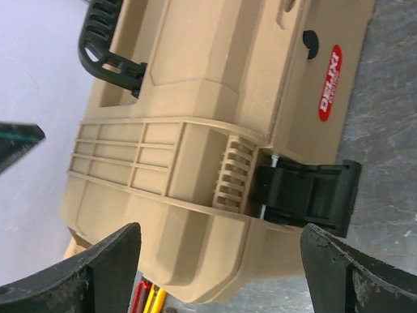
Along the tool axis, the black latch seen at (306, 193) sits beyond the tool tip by 4.4 cm.
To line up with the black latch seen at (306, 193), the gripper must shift right.
